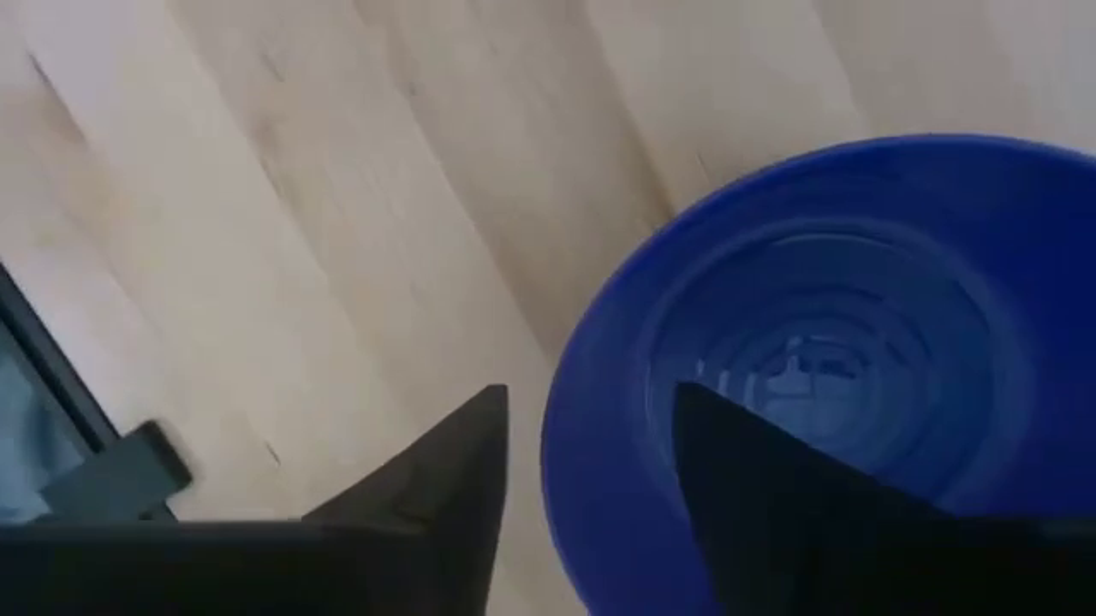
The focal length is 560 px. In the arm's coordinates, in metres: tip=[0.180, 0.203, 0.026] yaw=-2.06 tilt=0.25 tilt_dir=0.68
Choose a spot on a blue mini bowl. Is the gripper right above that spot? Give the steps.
Blue mini bowl: pixel (862, 291)
Spot straight below the gripper: (598, 404)
Offset right in the image ≈ 0.055 m
Offset up in the image ≈ 0.019 m
Image right, in the arm's axes = (cos(yaw), sin(yaw)) = (cos(-2.06), sin(-2.06)) = (-0.470, -0.883)
Image up, in the arm's axes = (-sin(yaw), cos(yaw)) = (0.883, -0.470)
Move = offset right × image right + offset up × image up = 0.055 × (-0.470, -0.883) + 0.019 × (0.883, -0.470) = (-0.009, -0.057) m
Target = tip + move = (0.180, 0.203) + (-0.009, -0.057) = (0.171, 0.146) m
Distance to move = √((-0.009)² + (-0.057)²) = 0.058 m
Lined up (within 0.02 m)? 0.058 ≥ 0.02, so no
